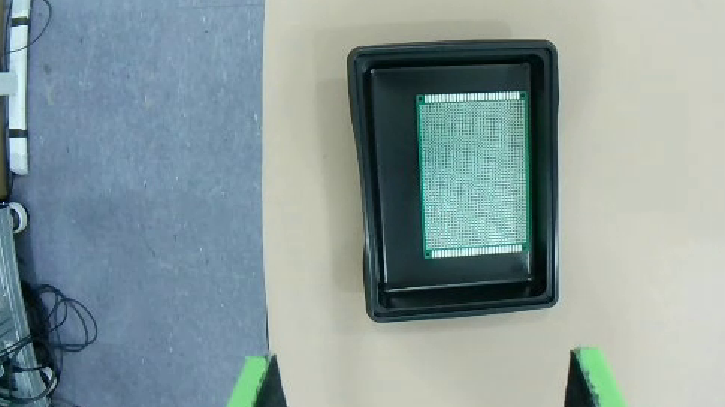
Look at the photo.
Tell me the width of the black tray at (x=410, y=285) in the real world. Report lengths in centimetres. 13.1 centimeters
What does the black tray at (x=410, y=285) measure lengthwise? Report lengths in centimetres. 19.0 centimeters
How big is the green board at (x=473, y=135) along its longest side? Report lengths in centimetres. 12.0 centimeters
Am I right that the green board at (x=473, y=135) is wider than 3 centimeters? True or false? true
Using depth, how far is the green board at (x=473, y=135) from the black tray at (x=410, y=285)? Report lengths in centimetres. 12.0 centimeters
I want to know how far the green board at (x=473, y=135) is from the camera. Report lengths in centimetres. 38.1 centimeters
